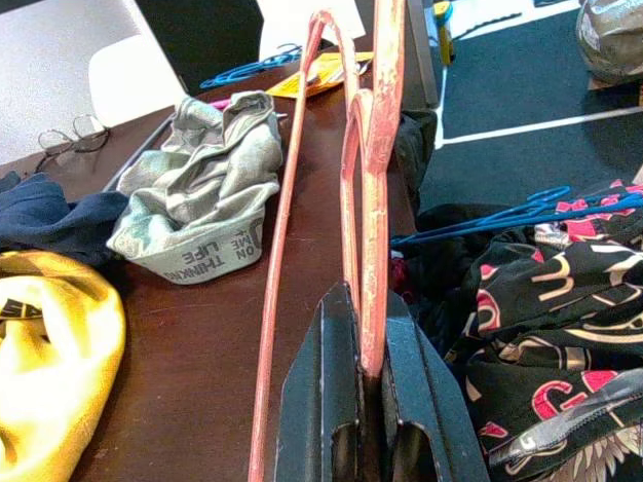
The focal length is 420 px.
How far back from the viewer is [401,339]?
7.8cm

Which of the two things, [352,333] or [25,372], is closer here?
[352,333]

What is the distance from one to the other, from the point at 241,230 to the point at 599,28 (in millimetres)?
1523

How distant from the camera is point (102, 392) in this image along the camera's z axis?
9.44 inches

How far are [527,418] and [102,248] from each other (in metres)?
0.322

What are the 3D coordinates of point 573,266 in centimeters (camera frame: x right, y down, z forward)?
(16.0, 1.6, 26.5)

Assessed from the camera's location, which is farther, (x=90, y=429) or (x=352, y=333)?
(x=90, y=429)

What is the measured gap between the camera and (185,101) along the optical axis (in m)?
0.425

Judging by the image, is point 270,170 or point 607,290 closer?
point 607,290

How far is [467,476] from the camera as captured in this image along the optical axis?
0.060m

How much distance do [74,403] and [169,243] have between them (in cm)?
11.0

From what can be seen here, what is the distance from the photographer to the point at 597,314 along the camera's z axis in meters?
0.259

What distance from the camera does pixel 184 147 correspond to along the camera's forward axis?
1.418ft

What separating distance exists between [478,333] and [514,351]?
32 mm

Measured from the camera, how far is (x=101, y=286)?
0.308 m

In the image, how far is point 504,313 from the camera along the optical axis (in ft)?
0.942

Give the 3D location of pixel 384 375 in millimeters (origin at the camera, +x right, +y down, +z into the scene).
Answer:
(11, 24, 73)
